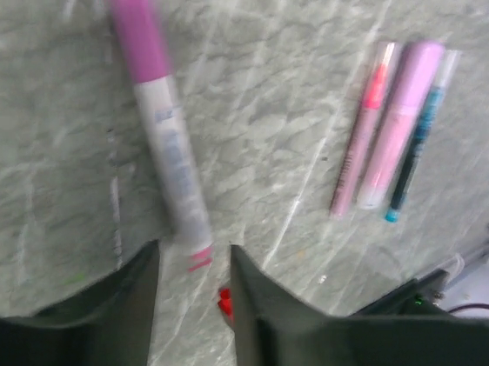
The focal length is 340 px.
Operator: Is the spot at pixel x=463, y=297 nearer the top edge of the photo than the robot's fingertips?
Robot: No.
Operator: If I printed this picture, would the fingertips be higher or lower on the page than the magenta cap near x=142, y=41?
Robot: Lower.
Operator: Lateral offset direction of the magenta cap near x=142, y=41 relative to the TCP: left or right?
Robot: Left.
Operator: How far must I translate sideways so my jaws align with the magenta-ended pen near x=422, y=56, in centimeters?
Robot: Right 13.9 centimeters.
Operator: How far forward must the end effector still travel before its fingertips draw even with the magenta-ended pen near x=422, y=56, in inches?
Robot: 5.2 inches.
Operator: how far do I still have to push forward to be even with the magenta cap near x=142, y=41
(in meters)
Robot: 0.042 meters.
